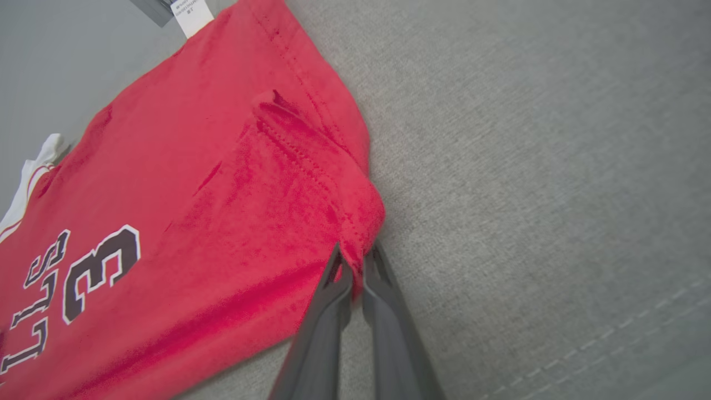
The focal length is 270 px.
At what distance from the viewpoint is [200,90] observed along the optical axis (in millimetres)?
175

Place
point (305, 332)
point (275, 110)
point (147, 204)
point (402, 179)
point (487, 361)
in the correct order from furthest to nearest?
point (147, 204)
point (275, 110)
point (402, 179)
point (487, 361)
point (305, 332)

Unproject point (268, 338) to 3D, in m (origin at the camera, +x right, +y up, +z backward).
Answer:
(-0.036, -0.048, -0.114)

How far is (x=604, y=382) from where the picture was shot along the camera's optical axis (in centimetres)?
7.2

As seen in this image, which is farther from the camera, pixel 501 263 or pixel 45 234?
pixel 45 234

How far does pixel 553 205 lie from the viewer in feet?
0.29

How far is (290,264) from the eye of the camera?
113mm

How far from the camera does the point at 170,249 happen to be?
5.47 inches

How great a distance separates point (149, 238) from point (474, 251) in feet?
0.56

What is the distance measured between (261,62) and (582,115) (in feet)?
0.51

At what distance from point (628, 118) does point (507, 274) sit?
0.06m

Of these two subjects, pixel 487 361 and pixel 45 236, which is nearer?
pixel 487 361

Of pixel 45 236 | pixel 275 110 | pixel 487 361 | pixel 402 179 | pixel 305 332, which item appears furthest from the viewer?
pixel 45 236

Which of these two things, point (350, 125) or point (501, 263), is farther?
point (350, 125)

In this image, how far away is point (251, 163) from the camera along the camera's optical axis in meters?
0.14

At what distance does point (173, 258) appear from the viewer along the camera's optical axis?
138 mm

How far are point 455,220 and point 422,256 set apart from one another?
1.8 cm

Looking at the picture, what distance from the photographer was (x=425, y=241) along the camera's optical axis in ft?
0.33

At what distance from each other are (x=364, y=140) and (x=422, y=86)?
3.3 centimetres

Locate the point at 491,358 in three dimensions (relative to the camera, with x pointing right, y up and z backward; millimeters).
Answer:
(42, -42, -84)

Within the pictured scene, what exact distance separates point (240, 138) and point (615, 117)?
0.16 metres

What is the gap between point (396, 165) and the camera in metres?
0.11

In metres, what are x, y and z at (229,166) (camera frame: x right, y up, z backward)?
(-0.065, 0.029, -0.141)
